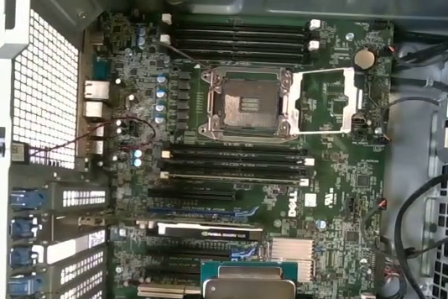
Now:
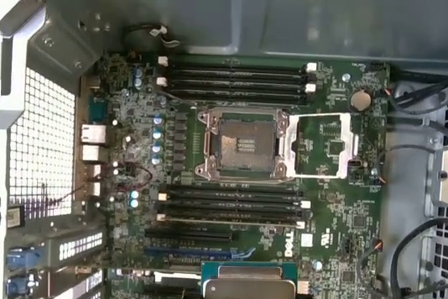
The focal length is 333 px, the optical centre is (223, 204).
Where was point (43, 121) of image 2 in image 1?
[47, 67]
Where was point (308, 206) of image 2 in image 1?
[312, 163]
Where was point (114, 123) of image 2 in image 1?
[117, 81]
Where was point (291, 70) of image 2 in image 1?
[294, 28]
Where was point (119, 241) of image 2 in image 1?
[122, 201]
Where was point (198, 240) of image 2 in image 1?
[201, 199]
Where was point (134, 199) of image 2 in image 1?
[137, 158]
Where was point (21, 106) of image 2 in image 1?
[25, 41]
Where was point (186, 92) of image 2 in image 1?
[190, 52]
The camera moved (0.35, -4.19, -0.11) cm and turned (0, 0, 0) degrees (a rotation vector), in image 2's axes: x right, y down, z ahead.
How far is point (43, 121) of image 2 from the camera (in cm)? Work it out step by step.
In image 1: (47, 67)
Lens distortion: small
Corrected for the turn = (47, 67) rotated by (0, 0, 0) degrees = (47, 67)
Parallax in y = 67 − 121 = -54 px
Pixels from centre = 67 − 204 = -137 px
Depth = (focal length × move down − pixels from centre × move ahead) ÷ parallax = (333 × (-4.19) − (-137) × (-0.11)) ÷ (-54) = (-1395.27 − 15.07) ÷ (-54) = -1410.34 ÷ (-54) = 26.1 cm
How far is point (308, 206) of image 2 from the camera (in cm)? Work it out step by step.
In image 1: (312, 163)
Lens distortion: small
Corrected for the turn = (312, 163) rotated by (0, 0, 0) degrees = (312, 163)
Parallax in y = 163 − 206 = -43 px
Pixels from centre = 163 − 204 = -41 px
Depth = (focal length × move down − pixels from centre × move ahead) ÷ parallax = (333 × (-4.19) − (-41) × (-0.11)) ÷ (-43) = (-1395.27 − 4.51) ÷ (-43) = -1399.78 ÷ (-43) = 32.6 cm
